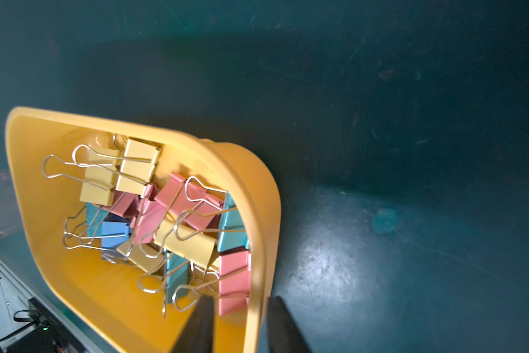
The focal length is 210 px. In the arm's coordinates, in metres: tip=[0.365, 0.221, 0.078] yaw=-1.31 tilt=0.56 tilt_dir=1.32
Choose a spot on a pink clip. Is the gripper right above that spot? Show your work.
Pink clip: pixel (198, 222)
Where the gripper would land: (281, 246)
Offset right in the image ≈ -0.060 m
Offset up in the image ≈ 0.011 m
Image right, in the arm's axes = (cos(yaw), sin(yaw)) = (cos(-1.31), sin(-1.31)) = (0.258, -0.966)
Image up, in the arm's axes = (-sin(yaw), cos(yaw)) = (0.966, 0.258)
Move = offset right × image right + offset up × image up = -0.060 × (0.258, -0.966) + 0.011 × (0.966, 0.258) = (-0.005, 0.061) m
New position = tip + move = (0.365, 0.221) + (-0.005, 0.061) = (0.360, 0.282) m
Distance to move = √((-0.005)² + 0.061²) = 0.061 m
Lined up (within 0.02 m)? 0.061 ≥ 0.02, so no
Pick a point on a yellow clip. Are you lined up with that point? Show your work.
Yellow clip: pixel (138, 149)
Where the gripper would land: (281, 246)
Offset right in the image ≈ -0.119 m
Offset up in the image ≈ 0.062 m
Image right, in the arm's axes = (cos(yaw), sin(yaw)) = (cos(-1.31), sin(-1.31)) = (0.258, -0.966)
Image up, in the arm's axes = (-sin(yaw), cos(yaw)) = (0.966, 0.258)
Move = offset right × image right + offset up × image up = -0.119 × (0.258, -0.966) + 0.062 × (0.966, 0.258) = (0.029, 0.131) m
New position = tip + move = (0.365, 0.221) + (0.029, 0.131) = (0.394, 0.352) m
Distance to move = √(0.029² + 0.131²) = 0.134 m
Lined up (within 0.02 m)? 0.134 ≥ 0.02, so no
